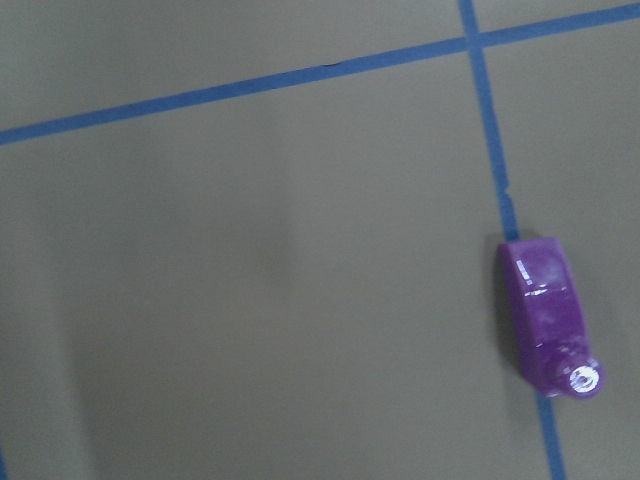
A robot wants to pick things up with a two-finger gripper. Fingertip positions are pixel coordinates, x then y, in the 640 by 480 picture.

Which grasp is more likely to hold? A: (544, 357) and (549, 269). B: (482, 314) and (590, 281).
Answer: B

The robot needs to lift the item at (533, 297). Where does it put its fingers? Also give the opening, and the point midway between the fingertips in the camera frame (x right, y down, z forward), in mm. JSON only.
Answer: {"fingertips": [[502, 321], [591, 305]], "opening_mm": 54, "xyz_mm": [140, 44, 288]}

